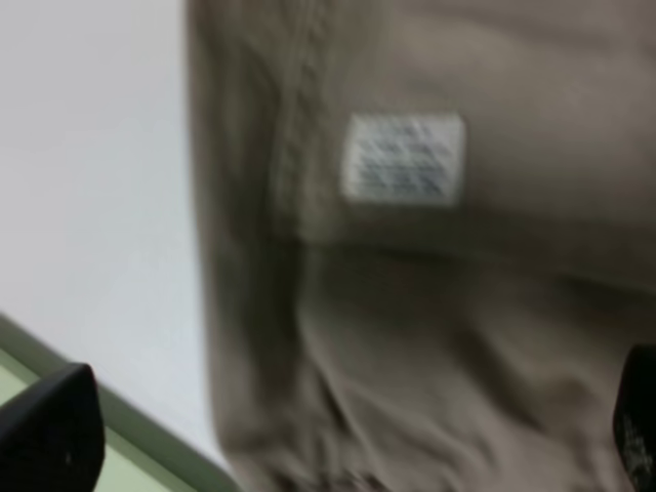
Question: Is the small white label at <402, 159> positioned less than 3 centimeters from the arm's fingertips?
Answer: no

